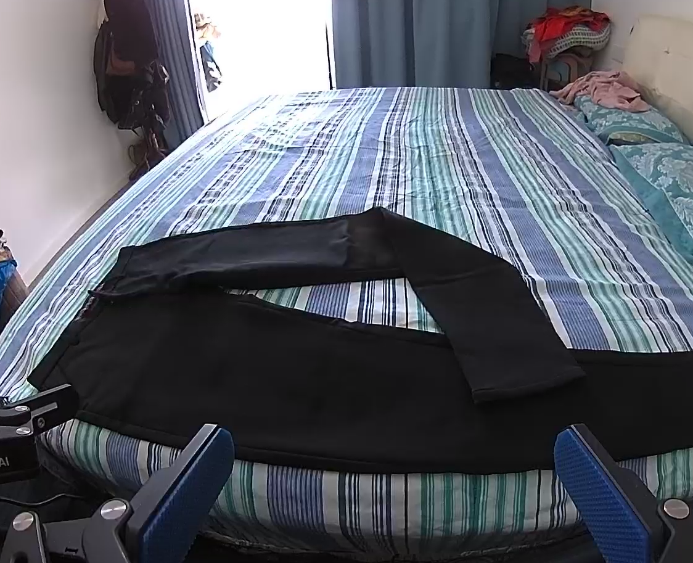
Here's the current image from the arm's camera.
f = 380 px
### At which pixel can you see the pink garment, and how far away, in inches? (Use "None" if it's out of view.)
x=608, y=91, 42.9 inches

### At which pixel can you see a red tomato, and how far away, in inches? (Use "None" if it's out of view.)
None

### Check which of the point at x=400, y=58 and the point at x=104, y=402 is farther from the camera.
The point at x=400, y=58

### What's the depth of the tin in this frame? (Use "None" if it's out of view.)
None

